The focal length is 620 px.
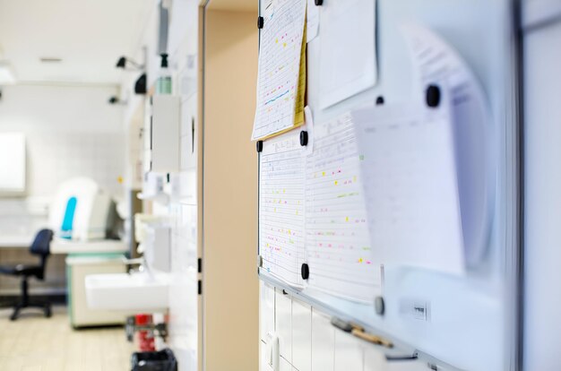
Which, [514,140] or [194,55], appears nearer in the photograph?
[514,140]

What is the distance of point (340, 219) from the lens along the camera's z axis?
47.1 inches

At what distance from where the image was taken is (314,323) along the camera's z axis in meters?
1.43

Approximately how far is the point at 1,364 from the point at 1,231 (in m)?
3.11

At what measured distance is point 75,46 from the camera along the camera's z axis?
5.88 meters

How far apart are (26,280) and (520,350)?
6.74 metres

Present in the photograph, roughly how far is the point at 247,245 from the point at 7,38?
155 inches

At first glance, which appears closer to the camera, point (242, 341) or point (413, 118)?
point (413, 118)

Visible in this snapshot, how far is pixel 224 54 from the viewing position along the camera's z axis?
276 centimetres

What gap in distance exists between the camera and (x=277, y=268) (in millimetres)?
1661

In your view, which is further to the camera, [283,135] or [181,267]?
[181,267]

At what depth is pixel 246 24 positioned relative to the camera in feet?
9.09

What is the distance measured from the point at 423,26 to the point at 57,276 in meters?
7.65

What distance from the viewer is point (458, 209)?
0.79 metres

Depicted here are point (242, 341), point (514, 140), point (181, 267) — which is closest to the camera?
point (514, 140)

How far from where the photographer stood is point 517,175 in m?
0.73

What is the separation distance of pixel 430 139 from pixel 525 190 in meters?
0.15

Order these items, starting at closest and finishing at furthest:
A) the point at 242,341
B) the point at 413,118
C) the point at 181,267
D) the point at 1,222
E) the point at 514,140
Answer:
the point at 514,140
the point at 413,118
the point at 242,341
the point at 181,267
the point at 1,222

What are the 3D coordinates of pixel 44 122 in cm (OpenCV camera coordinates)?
(-290, -78, 766)

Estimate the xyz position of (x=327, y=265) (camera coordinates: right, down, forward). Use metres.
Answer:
(0.10, 0.16, 1.27)

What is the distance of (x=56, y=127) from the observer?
7707mm

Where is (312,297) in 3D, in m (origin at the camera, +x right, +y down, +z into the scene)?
(0.07, 0.25, 1.39)

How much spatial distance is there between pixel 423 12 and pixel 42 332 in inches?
228
